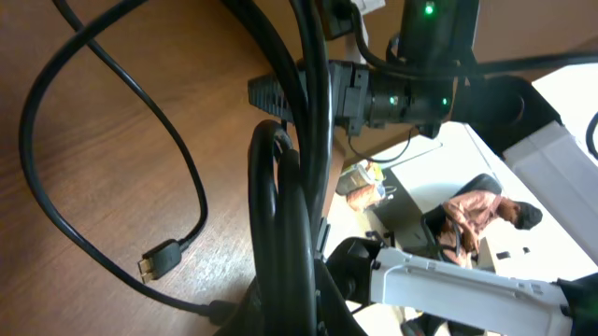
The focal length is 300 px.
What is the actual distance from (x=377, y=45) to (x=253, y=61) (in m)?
0.31

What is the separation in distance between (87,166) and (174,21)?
36.9 centimetres

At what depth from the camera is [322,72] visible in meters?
0.08

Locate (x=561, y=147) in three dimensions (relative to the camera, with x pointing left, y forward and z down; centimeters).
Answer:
(-22.9, 26.3, -1.9)

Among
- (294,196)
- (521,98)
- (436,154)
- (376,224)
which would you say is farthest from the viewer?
(376,224)

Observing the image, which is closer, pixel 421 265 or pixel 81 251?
pixel 81 251

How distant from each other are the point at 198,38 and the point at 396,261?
559 mm

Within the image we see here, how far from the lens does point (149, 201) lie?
383mm

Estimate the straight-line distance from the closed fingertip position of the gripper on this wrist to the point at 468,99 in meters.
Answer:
0.26

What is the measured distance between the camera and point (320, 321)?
67 mm

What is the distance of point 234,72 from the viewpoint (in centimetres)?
66.3

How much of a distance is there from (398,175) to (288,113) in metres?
2.56

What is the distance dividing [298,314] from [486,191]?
2474 millimetres

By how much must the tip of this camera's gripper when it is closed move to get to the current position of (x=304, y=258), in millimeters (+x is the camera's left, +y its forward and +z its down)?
(-2, -28, -14)

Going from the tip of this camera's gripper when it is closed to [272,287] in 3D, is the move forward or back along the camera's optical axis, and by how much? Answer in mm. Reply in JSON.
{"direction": "back", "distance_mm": 29}

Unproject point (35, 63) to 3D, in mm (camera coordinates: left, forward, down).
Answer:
(309, 352, -123)

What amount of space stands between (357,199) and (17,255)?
96.03 inches

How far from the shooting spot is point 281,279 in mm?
66

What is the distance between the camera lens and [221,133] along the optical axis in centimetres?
54.5

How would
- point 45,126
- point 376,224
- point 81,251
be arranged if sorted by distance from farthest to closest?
point 376,224, point 45,126, point 81,251

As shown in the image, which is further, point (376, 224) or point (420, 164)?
point (376, 224)

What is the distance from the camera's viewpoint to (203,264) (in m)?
0.40

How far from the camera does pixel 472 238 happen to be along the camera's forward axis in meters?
2.22

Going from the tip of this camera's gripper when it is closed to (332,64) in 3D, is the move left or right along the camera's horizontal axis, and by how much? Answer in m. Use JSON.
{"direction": "right", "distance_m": 0.028}

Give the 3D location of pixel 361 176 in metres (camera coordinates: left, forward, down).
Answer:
(-0.498, 2.464, 0.067)

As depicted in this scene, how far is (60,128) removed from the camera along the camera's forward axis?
0.34m

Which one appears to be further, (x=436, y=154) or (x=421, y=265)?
(x=436, y=154)
